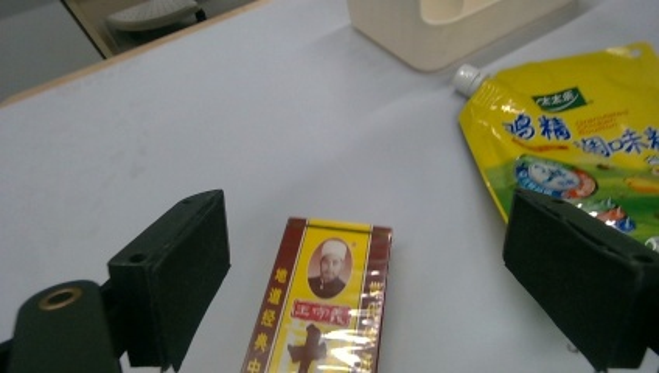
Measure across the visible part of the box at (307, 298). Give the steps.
Actual size ≈ 5.7 cm
Endpoints: (265, 294), (382, 306)
Size in pixels = √((382 − 265)² + (306 − 294)²) = 118 px
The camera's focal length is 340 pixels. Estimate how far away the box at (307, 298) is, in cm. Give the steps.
Distance from the camera = focal length × actual size ÷ size in pixels = 340 × 5.7 ÷ 118 = 16.4 cm
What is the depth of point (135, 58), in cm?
36.6
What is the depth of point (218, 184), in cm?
24.5
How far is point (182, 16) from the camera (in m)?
1.611
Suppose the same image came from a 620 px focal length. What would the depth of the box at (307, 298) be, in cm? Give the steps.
Distance from the camera = focal length × actual size ÷ size in pixels = 620 × 5.7 ÷ 118 = 29.9 cm
